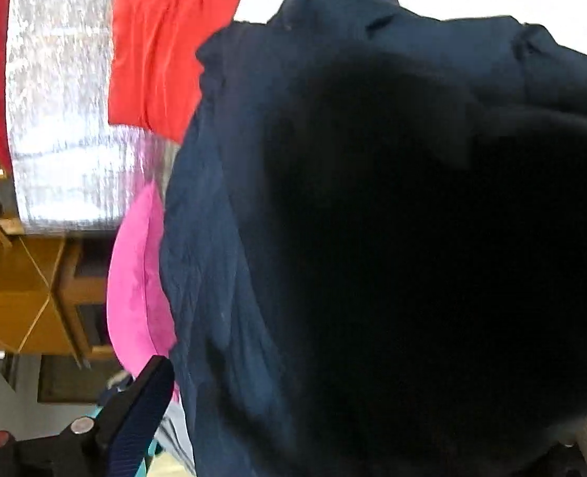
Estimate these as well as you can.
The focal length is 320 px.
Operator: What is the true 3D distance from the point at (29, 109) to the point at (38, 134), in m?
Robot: 0.087 m
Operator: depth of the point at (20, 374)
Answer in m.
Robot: 3.119 m
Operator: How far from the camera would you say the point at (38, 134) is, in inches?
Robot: 27.0 in
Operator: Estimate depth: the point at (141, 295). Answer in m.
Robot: 0.523 m
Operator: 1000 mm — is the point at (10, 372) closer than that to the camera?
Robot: no
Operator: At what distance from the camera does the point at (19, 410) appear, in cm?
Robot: 265.6 cm
